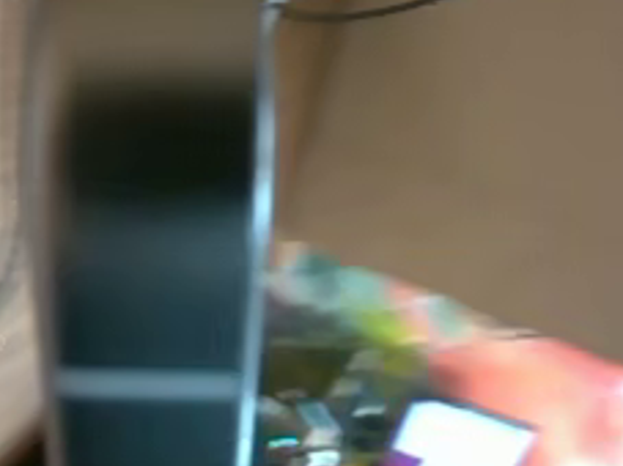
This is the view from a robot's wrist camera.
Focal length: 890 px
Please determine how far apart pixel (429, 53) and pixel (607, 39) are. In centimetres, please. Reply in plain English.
15.0 centimetres
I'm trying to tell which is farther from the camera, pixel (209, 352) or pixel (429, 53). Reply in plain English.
Probably pixel (429, 53).
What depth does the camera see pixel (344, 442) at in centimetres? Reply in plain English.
Its depth is about 247.4 centimetres.
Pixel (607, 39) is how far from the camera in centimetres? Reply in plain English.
78.7 centimetres from the camera.
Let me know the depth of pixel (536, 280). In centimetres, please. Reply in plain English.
About 89.8 centimetres from the camera.
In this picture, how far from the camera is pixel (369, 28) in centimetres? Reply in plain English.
It's about 86.2 centimetres away.
